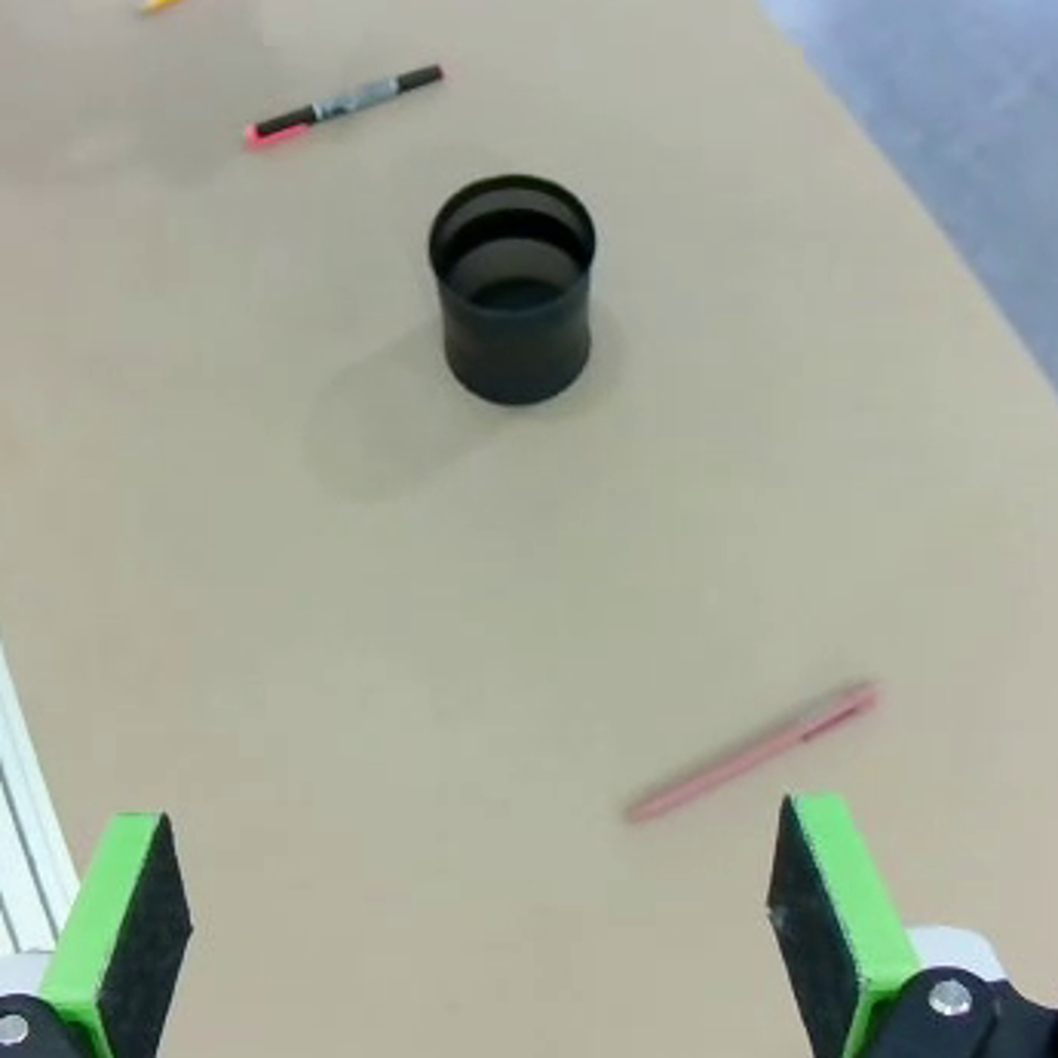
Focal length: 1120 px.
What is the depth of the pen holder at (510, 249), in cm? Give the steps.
Physical size ≈ 12.1 cm
Edges: (512, 176), (512, 403)
Apparent size = 403 − 176 = 227 px
Distance = focal length × physical size ÷ apparent size = 1120 × 12.1 ÷ 227 = 59.7 cm
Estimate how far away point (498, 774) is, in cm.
53.6
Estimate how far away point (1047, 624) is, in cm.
53.7
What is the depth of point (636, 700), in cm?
54.3
